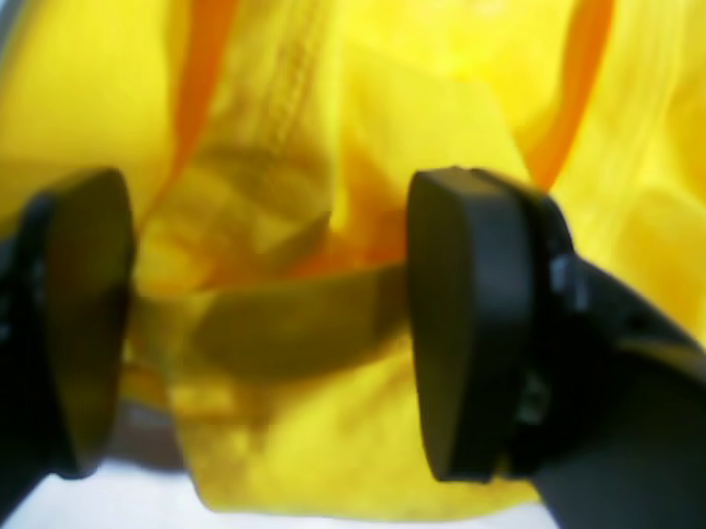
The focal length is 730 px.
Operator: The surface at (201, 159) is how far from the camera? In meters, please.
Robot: 0.111 m
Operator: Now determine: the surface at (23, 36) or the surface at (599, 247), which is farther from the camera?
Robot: The surface at (599, 247)
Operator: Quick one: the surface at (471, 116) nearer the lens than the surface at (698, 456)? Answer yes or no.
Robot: No
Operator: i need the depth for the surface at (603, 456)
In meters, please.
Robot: 0.080 m
